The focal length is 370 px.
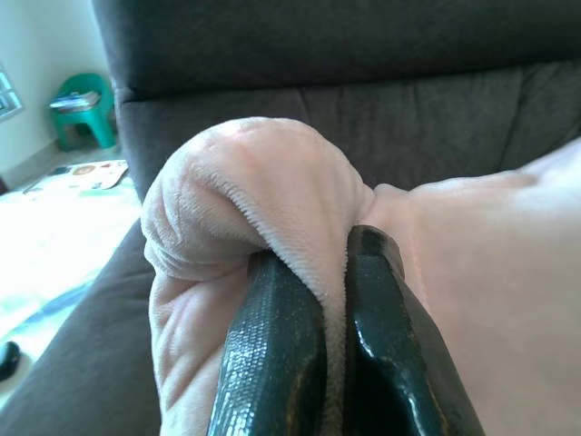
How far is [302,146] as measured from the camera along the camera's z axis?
0.259ft

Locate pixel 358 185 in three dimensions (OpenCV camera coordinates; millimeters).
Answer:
(19, -8, 106)

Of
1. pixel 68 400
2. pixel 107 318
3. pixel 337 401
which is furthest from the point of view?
pixel 107 318

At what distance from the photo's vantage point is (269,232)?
6.8 cm

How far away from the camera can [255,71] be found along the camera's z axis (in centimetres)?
48.7

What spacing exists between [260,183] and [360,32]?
45.6 cm

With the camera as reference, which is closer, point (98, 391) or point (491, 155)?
point (98, 391)

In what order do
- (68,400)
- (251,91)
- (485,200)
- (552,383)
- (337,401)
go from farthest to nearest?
(251,91) > (68,400) > (485,200) > (552,383) > (337,401)

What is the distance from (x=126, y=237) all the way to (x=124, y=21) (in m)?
0.30

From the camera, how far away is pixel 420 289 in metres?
0.10

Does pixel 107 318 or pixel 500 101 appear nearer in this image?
pixel 107 318

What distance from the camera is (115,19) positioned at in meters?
0.47

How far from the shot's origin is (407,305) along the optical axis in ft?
0.20

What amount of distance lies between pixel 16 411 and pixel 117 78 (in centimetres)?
41.2

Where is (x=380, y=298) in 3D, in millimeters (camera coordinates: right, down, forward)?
(14, 14, 61)

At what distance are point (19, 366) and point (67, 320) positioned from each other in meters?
0.39

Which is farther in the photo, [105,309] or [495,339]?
[105,309]

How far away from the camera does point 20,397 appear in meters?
0.34

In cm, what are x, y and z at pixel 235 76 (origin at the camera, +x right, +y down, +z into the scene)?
(-7.8, -18.4, 49.2)

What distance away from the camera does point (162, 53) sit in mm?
474

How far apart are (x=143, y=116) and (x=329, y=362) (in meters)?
0.53

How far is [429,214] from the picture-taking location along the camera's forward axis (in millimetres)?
116

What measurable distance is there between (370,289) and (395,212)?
5.7 centimetres
